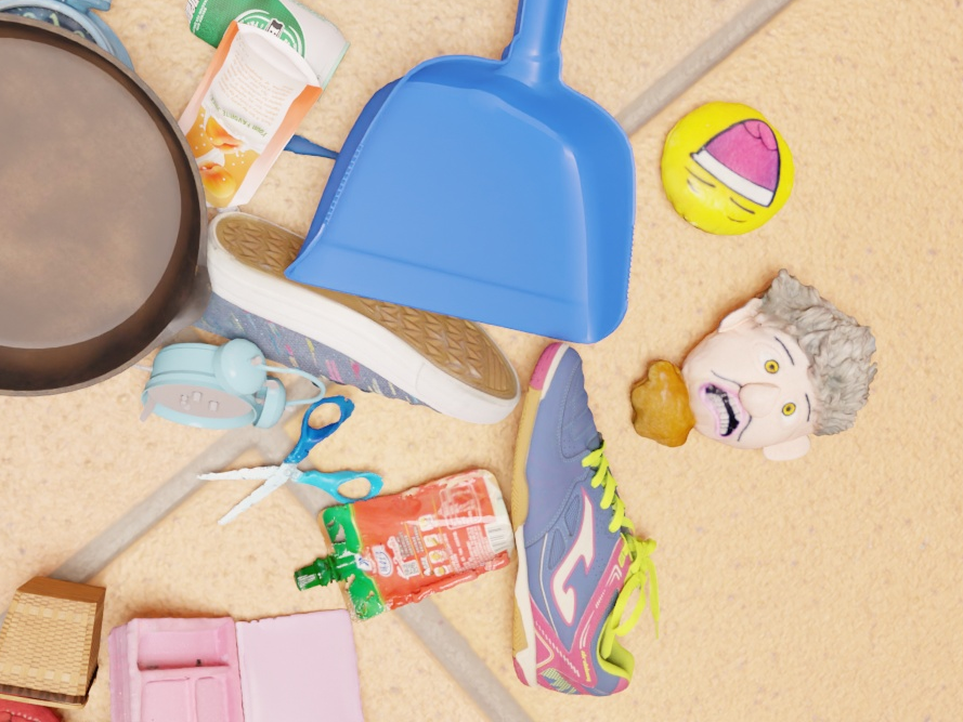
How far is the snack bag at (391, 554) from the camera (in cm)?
68.9
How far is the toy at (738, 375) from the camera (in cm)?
69.0
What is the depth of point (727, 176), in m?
0.67
